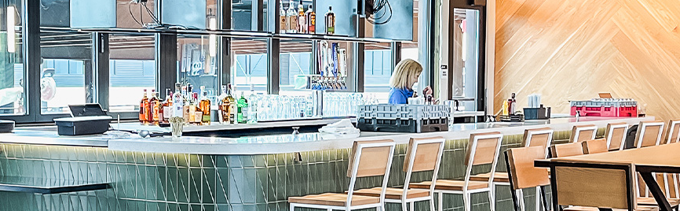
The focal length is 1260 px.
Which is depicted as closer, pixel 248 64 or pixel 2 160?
pixel 2 160

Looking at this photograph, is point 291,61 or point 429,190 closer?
point 429,190

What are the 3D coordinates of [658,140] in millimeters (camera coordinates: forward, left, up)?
(8485, -2135, -235)

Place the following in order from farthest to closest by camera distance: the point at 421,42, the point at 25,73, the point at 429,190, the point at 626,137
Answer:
the point at 421,42 > the point at 626,137 > the point at 25,73 > the point at 429,190

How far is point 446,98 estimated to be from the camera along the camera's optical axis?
40.0 ft

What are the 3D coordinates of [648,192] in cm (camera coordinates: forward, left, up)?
(800, -195, -55)

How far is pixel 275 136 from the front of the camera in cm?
677

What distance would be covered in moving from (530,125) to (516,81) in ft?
14.0

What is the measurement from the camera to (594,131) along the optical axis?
8662 millimetres

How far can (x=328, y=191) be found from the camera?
6.83 m

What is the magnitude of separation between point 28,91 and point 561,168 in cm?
405

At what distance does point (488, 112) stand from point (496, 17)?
2257 mm

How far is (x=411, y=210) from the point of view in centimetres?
666

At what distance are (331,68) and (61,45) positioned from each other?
308 centimetres

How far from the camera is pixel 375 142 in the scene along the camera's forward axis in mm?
5936

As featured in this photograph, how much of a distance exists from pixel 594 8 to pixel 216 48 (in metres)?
4.45

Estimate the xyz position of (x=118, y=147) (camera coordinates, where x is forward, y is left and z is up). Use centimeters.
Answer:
(635, 112, -21)

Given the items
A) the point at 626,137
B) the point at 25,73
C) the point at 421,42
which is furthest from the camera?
the point at 421,42

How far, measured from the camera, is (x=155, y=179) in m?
6.34

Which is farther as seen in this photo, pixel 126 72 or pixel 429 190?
pixel 126 72

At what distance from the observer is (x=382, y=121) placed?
24.2 ft

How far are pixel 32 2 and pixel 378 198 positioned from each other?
2961 mm

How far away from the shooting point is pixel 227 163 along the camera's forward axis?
20.3 feet
